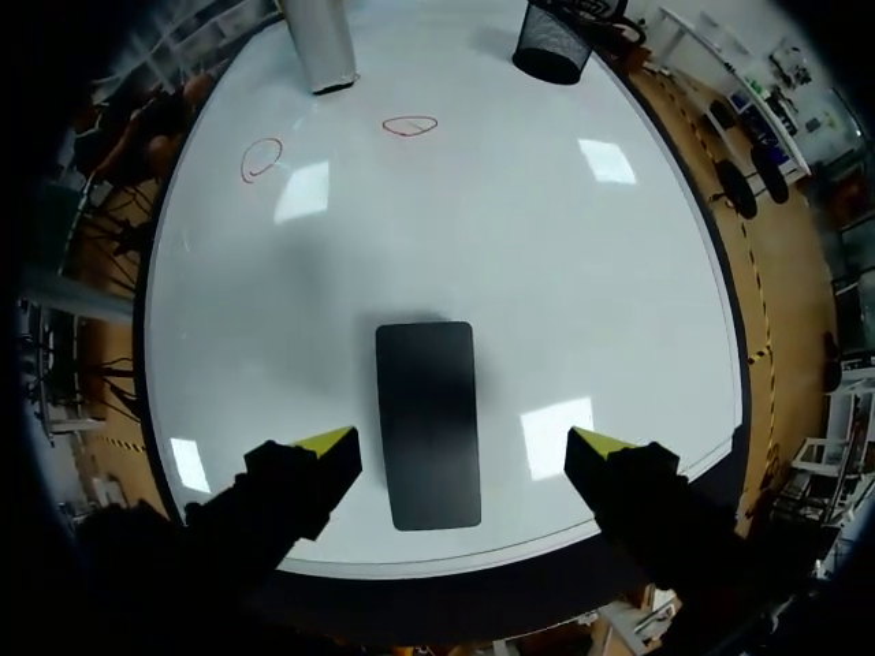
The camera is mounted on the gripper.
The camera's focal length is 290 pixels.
Q1. Does the width of the eraser exceed 2.7 centimeters? (yes/no)
A1. Yes.

Q2. What's the depth to the eraser, in centimetres?
A2. 13.2

